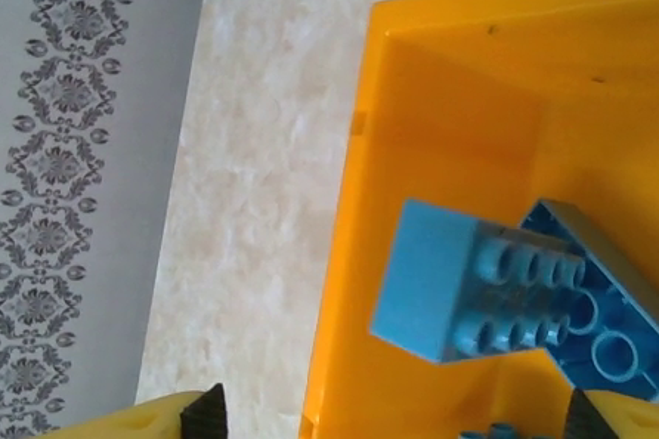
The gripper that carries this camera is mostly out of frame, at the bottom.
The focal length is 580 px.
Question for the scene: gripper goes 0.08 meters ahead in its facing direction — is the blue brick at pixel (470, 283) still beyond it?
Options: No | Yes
No
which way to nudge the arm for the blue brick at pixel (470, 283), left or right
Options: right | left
right
